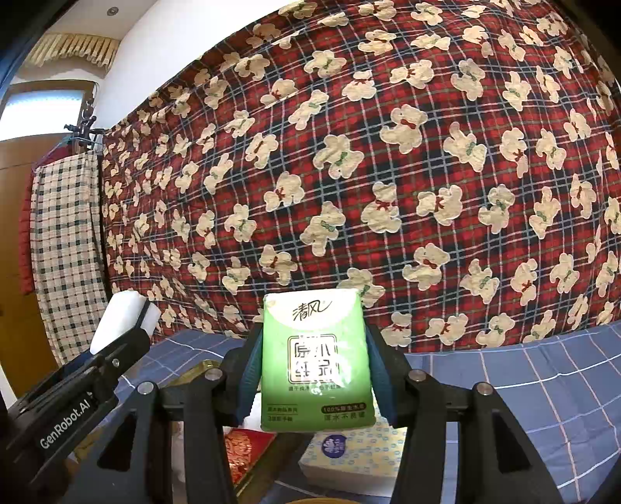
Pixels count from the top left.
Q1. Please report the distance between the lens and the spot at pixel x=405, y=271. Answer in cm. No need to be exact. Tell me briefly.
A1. The spot at pixel x=405, y=271 sits 34 cm from the camera.

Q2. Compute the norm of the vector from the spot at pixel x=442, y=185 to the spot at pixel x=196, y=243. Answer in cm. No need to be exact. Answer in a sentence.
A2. The direct distance between the spot at pixel x=442, y=185 and the spot at pixel x=196, y=243 works out to 48 cm.

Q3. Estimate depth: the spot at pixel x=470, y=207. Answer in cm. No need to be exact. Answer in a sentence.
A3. The z-distance from the camera to the spot at pixel x=470, y=207 is 28 cm.

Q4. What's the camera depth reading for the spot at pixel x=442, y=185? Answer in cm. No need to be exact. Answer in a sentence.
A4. From where the picture was taken, the spot at pixel x=442, y=185 is about 29 cm away.

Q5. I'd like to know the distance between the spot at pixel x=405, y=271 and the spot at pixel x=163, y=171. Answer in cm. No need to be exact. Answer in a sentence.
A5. The spot at pixel x=405, y=271 and the spot at pixel x=163, y=171 are 59 cm apart.

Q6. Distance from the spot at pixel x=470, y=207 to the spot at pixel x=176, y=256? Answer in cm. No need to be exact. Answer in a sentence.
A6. A string stretched from the spot at pixel x=176, y=256 to the spot at pixel x=470, y=207 would measure 61 cm.

